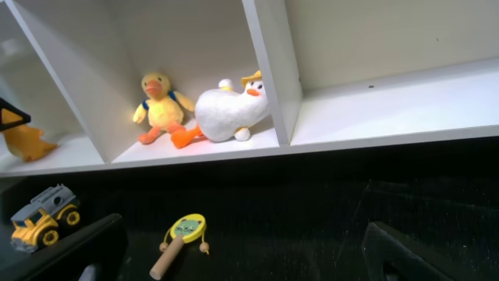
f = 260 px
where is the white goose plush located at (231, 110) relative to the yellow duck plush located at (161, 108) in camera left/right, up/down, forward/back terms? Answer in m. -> 0.135m right, 0.018m down, 0.119m back.
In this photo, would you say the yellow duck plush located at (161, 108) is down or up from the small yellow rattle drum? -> Up.
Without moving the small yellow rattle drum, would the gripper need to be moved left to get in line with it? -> Yes.
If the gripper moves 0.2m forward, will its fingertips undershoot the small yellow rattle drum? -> No.
